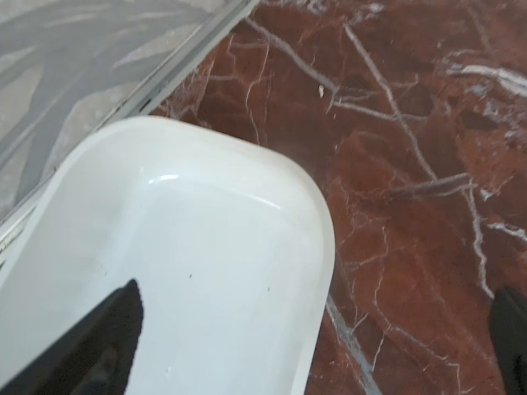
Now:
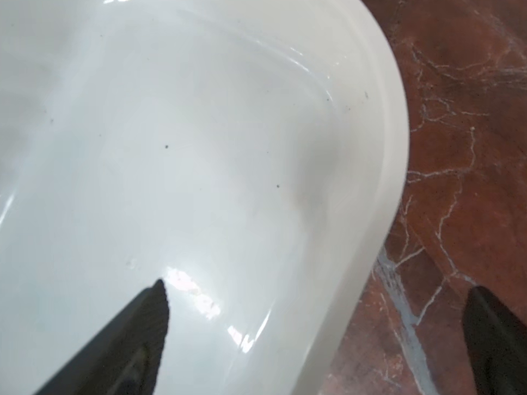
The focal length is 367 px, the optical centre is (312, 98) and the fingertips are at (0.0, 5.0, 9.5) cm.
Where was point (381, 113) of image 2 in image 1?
[319, 223]
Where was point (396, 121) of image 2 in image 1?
[328, 230]
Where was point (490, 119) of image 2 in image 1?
[392, 220]
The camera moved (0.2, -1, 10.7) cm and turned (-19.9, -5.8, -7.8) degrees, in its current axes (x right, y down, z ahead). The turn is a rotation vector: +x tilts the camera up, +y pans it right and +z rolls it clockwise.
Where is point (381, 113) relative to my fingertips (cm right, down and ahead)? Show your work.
Match in image 1: (319, 223)
Lens distortion: small
Corrected for the turn = (319, 223) rotated by (19.9, 5.8, 7.8) degrees = (347, 94)
Disparity in x = 347 - 381 = -34 px
Pixels from centre = 347 - 312 = 35 px
Depth = (focal length * move right - pixels from centre * move ahead) / disparity = (367 * 0.2 - 35 * 10.7) / (-34) = (73.4 - 374.5) / (-34) = -301.1 / (-34) = 8.9 cm
Right of the camera = (x - centre x) * depth / focal length = (381 - 312) * 8.9 / 367 = 1.7 cm
Down from the camera = (y - centre y) * depth / focal length = (113 - 98) * 8.9 / 367 = 0.4 cm
From the fingertips = (right, down, depth) - fingertips = (1.7, 0.4, 8.9) - (0.0, 5.0, 9.5) = (1.7, -4.6, -0.6) cm
Between the fingers? no
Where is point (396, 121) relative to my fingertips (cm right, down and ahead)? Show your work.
Match in image 1: (328, 230)
Lens distortion: small
Corrected for the turn = (328, 230) rotated by (19.9, 5.8, 7.8) degrees = (355, 101)
Disparity in x = 355 - 396 = -41 px
Pixels from centre = 355 - 312 = 43 px
Depth = (focal length * move right - pixels from centre * move ahead) / disparity = (367 * 0.2 - 43 * 10.7) / (-41) = (73.4 - 460.1) / (-41) = -386.7 / (-41) = 9.4 cm
Right of the camera = (x - centre x) * depth / focal length = (396 - 312) * 9.4 / 367 = 2.2 cm
Down from the camera = (y - centre y) * depth / focal length = (121 - 98) * 9.4 / 367 = 0.6 cm
From the fingertips = (right, down, depth) - fingertips = (2.2, 0.6, 9.4) - (0.0, 5.0, 9.5) = (2.2, -4.4, -0.1) cm
Between the fingers? no
